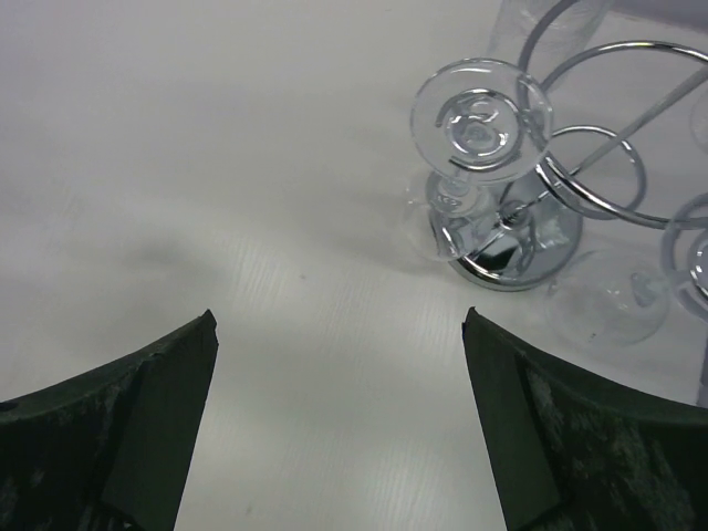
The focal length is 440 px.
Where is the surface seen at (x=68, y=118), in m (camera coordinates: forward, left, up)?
(0.493, 0.332, 0.171)

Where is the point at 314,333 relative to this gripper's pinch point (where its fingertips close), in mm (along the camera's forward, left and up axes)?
(294, 37, -47)

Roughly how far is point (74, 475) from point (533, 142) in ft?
0.742

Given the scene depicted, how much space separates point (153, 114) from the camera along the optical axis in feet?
1.607

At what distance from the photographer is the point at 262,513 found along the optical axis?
0.417 meters

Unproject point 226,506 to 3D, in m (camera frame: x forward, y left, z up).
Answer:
(0.419, 0.128, -0.232)

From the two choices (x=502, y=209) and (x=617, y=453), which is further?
(x=502, y=209)

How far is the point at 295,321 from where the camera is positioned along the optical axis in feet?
1.462

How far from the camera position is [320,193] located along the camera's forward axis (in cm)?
46.7

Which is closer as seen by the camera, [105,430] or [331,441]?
[105,430]

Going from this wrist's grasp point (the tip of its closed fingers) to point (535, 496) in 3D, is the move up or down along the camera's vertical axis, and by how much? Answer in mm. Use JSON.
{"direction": "down", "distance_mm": 29}

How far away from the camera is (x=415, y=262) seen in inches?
17.74

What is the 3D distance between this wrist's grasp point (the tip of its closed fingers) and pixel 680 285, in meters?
0.173

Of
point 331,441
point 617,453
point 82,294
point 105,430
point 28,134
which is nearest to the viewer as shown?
point 617,453

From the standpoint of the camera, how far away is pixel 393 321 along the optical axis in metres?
0.442

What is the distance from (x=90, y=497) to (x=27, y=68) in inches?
24.14

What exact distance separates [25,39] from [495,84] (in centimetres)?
57.7

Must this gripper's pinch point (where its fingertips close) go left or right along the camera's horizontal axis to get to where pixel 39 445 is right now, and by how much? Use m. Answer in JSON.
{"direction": "left", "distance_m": 0.043}

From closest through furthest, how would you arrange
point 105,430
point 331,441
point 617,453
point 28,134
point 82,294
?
point 617,453, point 105,430, point 331,441, point 82,294, point 28,134

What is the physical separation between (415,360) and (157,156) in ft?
1.173

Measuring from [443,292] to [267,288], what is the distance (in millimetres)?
182

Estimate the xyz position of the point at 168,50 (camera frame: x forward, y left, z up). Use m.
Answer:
(0.503, 0.220, 0.254)

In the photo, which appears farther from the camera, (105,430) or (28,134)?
(28,134)

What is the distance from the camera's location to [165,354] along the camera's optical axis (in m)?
0.109

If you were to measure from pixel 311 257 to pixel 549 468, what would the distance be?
0.385 meters

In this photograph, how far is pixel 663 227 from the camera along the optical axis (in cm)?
21.0

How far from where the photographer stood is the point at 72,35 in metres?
0.511
